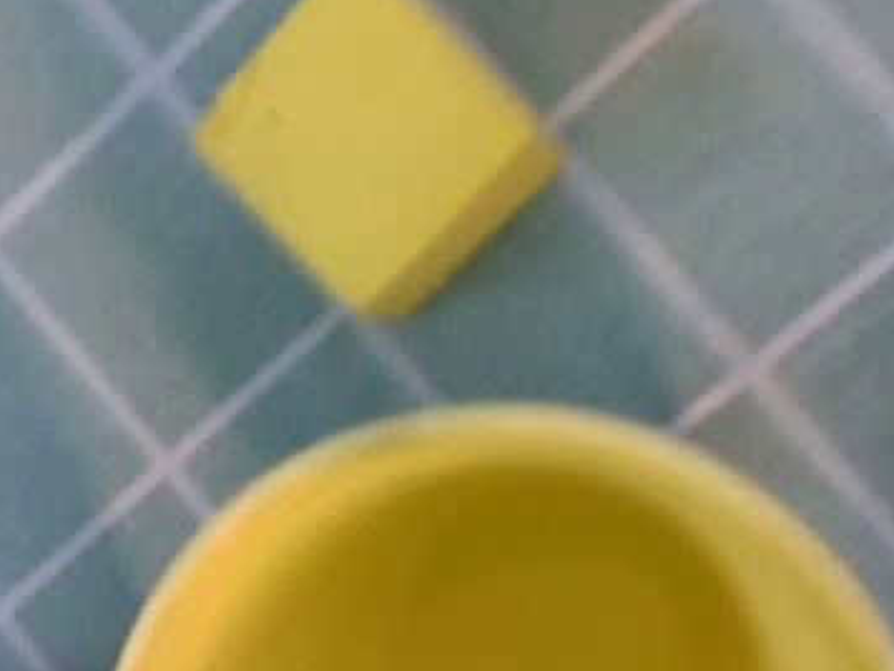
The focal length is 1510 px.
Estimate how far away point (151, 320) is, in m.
0.245
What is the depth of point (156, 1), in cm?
24.1
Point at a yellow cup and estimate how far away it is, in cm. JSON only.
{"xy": [483, 642], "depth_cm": 23.3}
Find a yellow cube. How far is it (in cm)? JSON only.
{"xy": [370, 139], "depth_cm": 20.1}
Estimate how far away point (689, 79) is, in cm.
22.6
